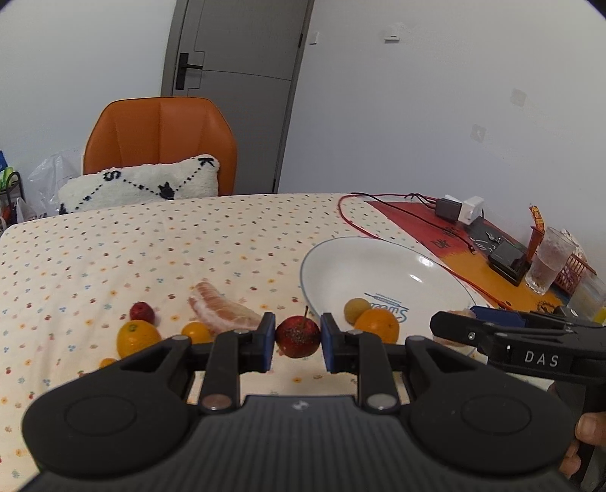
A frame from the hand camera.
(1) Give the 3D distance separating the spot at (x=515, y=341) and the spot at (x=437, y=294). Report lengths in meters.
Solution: 0.221 meters.
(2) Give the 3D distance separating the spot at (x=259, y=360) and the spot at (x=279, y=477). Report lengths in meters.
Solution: 0.064 meters.
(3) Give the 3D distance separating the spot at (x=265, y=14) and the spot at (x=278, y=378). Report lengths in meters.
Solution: 1.989 meters.
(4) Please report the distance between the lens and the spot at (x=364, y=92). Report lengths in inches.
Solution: 46.8 inches.
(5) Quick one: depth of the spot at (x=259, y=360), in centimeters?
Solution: 10.1 centimeters.
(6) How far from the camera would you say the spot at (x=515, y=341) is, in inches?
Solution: 4.4 inches.
